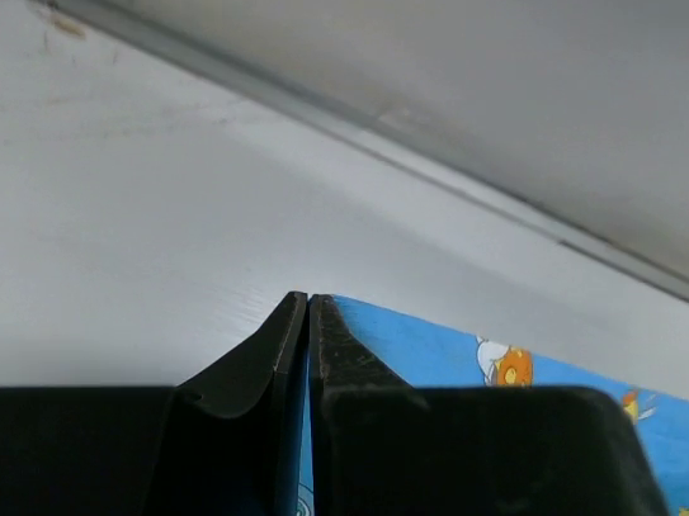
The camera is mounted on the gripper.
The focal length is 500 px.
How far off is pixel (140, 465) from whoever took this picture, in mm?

Estimated at 33 millimetres.

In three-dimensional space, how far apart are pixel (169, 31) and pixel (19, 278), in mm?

Roughly 238 millimetres.

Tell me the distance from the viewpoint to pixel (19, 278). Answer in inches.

13.4 inches, roughly.

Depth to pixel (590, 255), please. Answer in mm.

561 millimetres.

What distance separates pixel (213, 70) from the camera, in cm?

42.8 centimetres or so.

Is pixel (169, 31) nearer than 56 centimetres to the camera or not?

Yes

